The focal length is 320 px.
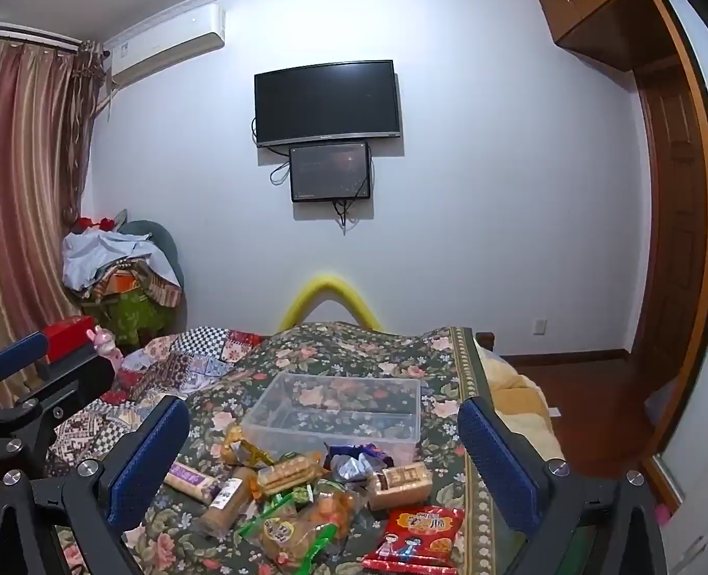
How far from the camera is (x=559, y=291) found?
1.613 metres

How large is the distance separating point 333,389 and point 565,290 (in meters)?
1.696

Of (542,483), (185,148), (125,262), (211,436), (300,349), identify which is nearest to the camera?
(542,483)

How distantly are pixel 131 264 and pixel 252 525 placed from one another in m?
1.589

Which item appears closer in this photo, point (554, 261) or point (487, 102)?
point (487, 102)

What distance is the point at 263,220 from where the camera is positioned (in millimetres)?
1642

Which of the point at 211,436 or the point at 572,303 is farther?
the point at 572,303

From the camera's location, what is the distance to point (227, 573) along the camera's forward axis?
0.210 m

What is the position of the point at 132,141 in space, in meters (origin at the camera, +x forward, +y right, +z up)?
(1.561, -1.413, 1.005)

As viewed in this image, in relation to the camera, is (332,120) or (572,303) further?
(572,303)

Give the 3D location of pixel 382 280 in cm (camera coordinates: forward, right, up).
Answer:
(168.0, 14.9, 3.6)

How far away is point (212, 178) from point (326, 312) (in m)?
0.999

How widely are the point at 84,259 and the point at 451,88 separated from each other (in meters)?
2.189

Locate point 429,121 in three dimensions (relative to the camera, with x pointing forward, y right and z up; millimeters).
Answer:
(1449, 400, 855)

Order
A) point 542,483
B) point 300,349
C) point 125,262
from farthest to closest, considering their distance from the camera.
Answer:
1. point 125,262
2. point 300,349
3. point 542,483

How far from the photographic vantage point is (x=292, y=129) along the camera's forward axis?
1440 millimetres

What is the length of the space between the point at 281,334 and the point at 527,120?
165.7cm

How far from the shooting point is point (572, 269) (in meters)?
1.571

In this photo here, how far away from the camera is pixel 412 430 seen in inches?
19.15

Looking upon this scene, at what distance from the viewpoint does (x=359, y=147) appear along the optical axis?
144.0 centimetres

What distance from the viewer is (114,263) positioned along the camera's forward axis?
4.264 ft

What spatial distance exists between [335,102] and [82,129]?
1.712 m

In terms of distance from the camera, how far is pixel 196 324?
5.953ft
